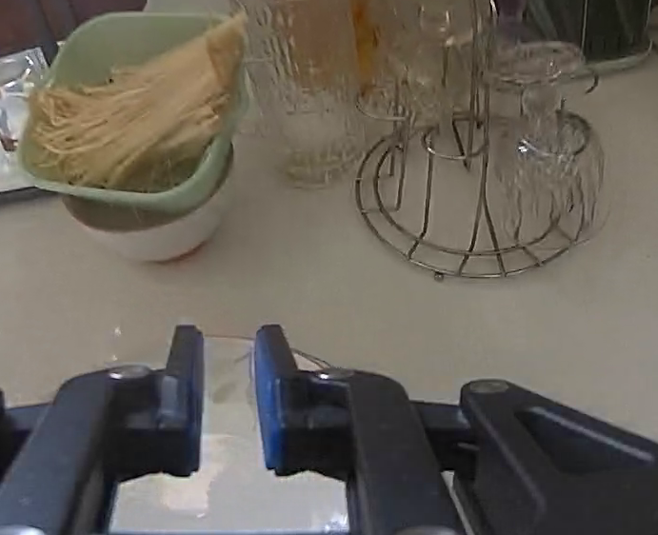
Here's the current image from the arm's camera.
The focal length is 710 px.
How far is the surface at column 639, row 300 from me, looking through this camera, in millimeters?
417 mm
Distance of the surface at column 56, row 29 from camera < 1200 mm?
Yes
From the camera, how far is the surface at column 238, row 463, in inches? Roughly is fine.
14 in
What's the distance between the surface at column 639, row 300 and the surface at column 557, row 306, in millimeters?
55 mm
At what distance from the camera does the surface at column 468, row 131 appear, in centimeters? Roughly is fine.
53 cm
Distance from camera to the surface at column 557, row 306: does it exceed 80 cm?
No
